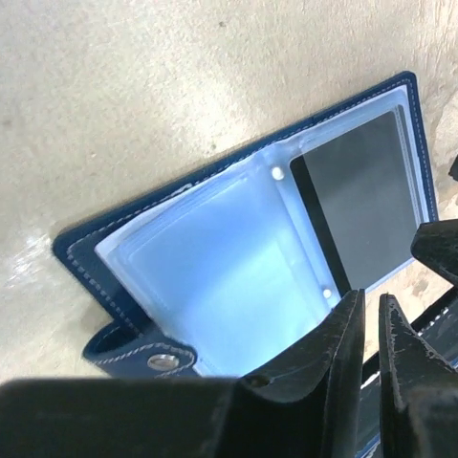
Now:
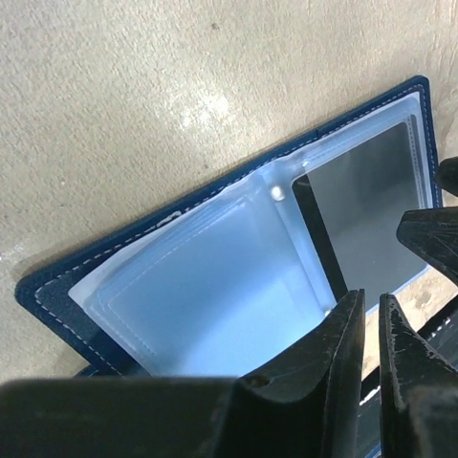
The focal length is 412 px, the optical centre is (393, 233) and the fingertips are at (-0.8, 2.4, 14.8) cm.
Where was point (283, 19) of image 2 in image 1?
[281, 19]
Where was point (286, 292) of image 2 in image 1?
[285, 265]
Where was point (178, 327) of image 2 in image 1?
[187, 285]
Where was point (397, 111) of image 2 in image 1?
[385, 101]
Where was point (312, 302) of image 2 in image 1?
[310, 278]
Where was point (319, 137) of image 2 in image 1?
[315, 123]
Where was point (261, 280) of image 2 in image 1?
[261, 250]
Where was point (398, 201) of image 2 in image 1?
[390, 186]
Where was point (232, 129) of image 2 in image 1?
[237, 114]
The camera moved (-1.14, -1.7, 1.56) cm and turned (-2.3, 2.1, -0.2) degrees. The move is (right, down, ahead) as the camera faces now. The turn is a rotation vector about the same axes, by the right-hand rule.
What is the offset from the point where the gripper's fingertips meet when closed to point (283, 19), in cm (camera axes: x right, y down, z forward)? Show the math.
Same point in image 1: (281, 19)
Lens distortion: small
With the camera's turn undone = (281, 19) rotated by (2.3, -2.1, 0.2) degrees = (263, -5)
Shift in y = -5 - 19 = -24 px
Pixels from centre = -5 - 233 = -238 px
Depth = (focal length * move down - pixels from centre * move ahead) / shift = (412 * (-1.7) - (-238) * 1.56) / (-24) = (-700.4 - (-371.28)) / (-24) = -329.12 / (-24) = 13.7 cm
Right of the camera = (x - centre x) * depth / focal length = (283 - 393) * 13.7 / 412 = -3.7 cm
Down from the camera = (y - centre y) * depth / focal length = (19 - 233) * 13.7 / 412 = -7.1 cm
Offset = (right, down, depth) - fingertips = (-3.7, -7.1, 13.7) - (-0.8, 2.4, 14.8) = (-2.9, -9.5, -1.1) cm
Would closing now pinch that exact spot? no
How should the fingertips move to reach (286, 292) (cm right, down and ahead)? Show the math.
Same point in image 1: (285, 265)
Lens distortion: small
With the camera's turn undone = (285, 265) rotated by (2.3, -2.1, 0.2) degrees = (269, 248)
Shift in y = 248 - 292 = -44 px
Pixels from centre = 248 - 233 = 15 px
Depth = (focal length * move down - pixels from centre * move ahead) / shift = (412 * (-1.7) - 15 * 1.56) / (-44) = (-700.4 - 23.4) / (-44) = -723.8 / (-44) = 16.4 cm
Right of the camera = (x - centre x) * depth / focal length = (286 - 393) * 16.4 / 412 = -4.3 cm
Down from the camera = (y - centre y) * depth / focal length = (292 - 233) * 16.4 / 412 = 2.3 cm
Offset = (right, down, depth) - fingertips = (-4.3, 2.3, 16.4) - (-0.8, 2.4, 14.8) = (-3.5, -0.1, 1.6) cm
Would closing now pinch that exact spot? maybe
